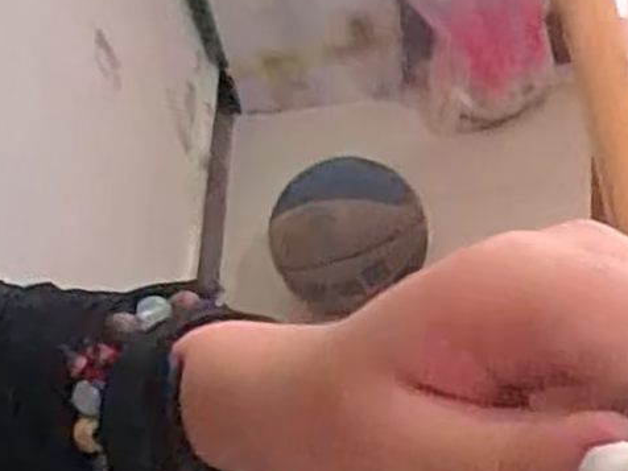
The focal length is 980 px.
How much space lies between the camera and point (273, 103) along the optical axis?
5.405 feet

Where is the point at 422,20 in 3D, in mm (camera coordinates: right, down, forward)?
(168, -326, 1510)

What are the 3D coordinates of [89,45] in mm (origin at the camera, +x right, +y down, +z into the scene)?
(-231, -198, 1094)

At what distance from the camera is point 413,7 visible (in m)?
1.489

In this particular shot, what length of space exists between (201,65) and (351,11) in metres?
0.259

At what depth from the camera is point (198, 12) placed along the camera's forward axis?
1.581 metres

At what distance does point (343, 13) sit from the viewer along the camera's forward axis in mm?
1534

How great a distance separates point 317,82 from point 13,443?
4.410 ft

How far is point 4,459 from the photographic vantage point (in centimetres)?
34.5

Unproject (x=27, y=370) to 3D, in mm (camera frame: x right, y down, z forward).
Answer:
(-93, 45, 337)

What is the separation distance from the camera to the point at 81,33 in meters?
1.071

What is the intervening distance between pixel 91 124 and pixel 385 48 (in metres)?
0.605

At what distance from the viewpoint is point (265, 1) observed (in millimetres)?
1530

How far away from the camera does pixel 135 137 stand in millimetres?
1242

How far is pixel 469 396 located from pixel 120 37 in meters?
1.093

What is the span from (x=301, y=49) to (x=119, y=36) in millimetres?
465

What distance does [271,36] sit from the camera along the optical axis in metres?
1.577

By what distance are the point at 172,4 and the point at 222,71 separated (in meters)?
0.181
